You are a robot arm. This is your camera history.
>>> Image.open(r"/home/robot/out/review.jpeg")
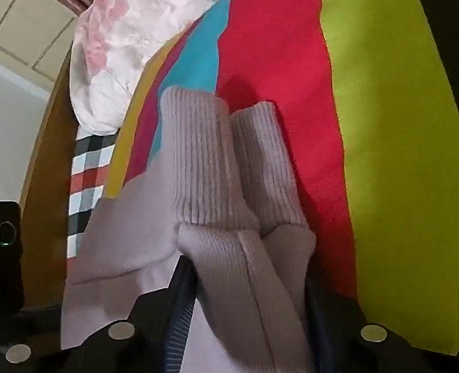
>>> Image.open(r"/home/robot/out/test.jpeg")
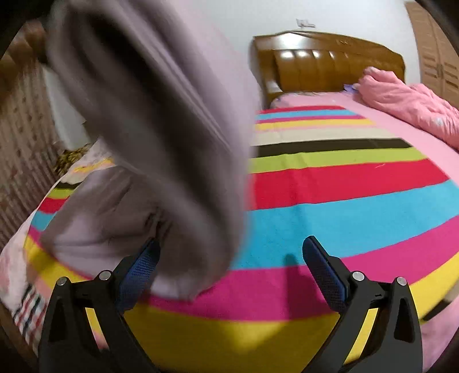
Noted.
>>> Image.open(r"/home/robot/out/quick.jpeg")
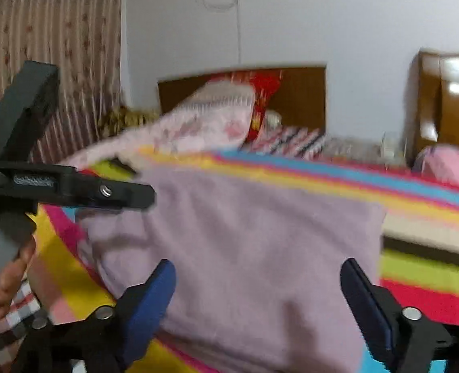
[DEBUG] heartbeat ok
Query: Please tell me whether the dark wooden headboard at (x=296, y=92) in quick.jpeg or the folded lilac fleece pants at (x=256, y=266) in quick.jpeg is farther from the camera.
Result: Of the dark wooden headboard at (x=296, y=92) in quick.jpeg and the folded lilac fleece pants at (x=256, y=266) in quick.jpeg, the one farther from the camera is the dark wooden headboard.
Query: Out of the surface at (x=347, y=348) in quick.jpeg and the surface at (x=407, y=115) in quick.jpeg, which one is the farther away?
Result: Seen from the camera, of the surface at (x=347, y=348) in quick.jpeg and the surface at (x=407, y=115) in quick.jpeg the further one is the surface at (x=407, y=115) in quick.jpeg.
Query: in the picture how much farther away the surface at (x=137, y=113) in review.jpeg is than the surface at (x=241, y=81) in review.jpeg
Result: The difference in camera distance, the surface at (x=137, y=113) in review.jpeg minus the surface at (x=241, y=81) in review.jpeg, is 11.1 centimetres.
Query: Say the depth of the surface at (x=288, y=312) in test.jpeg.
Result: The surface at (x=288, y=312) in test.jpeg lies at roughly 8.6 centimetres from the camera.
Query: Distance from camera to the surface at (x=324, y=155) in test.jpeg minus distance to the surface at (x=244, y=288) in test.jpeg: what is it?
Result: The surface at (x=324, y=155) in test.jpeg is farther from the camera than the surface at (x=244, y=288) in test.jpeg by 11.2 centimetres.
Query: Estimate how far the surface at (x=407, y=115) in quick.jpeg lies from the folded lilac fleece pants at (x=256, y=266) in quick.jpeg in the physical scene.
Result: The estimated distance from the surface at (x=407, y=115) in quick.jpeg to the folded lilac fleece pants at (x=256, y=266) in quick.jpeg is 154.1 centimetres.
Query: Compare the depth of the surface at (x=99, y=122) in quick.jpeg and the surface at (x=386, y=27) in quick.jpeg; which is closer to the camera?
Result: Between the surface at (x=99, y=122) in quick.jpeg and the surface at (x=386, y=27) in quick.jpeg, the one more in the foreground is the surface at (x=386, y=27) in quick.jpeg.
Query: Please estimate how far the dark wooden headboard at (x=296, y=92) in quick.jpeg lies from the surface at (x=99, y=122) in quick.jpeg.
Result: The distance separating the dark wooden headboard at (x=296, y=92) in quick.jpeg and the surface at (x=99, y=122) in quick.jpeg is roughly 177.0 centimetres.
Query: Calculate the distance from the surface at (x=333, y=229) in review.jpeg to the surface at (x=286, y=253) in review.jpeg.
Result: The distance of the surface at (x=333, y=229) in review.jpeg from the surface at (x=286, y=253) in review.jpeg is about 1.9 centimetres.
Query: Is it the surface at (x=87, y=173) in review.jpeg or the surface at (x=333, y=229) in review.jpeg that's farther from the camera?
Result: Checking the surface at (x=87, y=173) in review.jpeg against the surface at (x=333, y=229) in review.jpeg, the farther from the camera turns out to be the surface at (x=87, y=173) in review.jpeg.
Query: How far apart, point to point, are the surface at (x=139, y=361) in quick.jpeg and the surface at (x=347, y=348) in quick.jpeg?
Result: The surface at (x=347, y=348) in quick.jpeg lies at a distance from the surface at (x=139, y=361) in quick.jpeg of about 15.7 centimetres.
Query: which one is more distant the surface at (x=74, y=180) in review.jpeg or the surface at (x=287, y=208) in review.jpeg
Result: Of the surface at (x=74, y=180) in review.jpeg and the surface at (x=287, y=208) in review.jpeg, the one with the larger depth is the surface at (x=74, y=180) in review.jpeg.
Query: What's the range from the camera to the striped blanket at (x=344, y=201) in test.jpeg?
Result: The z-distance from the camera to the striped blanket at (x=344, y=201) in test.jpeg is 14.7 centimetres.
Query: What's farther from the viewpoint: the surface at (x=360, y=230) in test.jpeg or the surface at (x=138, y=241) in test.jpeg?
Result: Of the surface at (x=360, y=230) in test.jpeg and the surface at (x=138, y=241) in test.jpeg, the one sitting further away is the surface at (x=138, y=241) in test.jpeg.
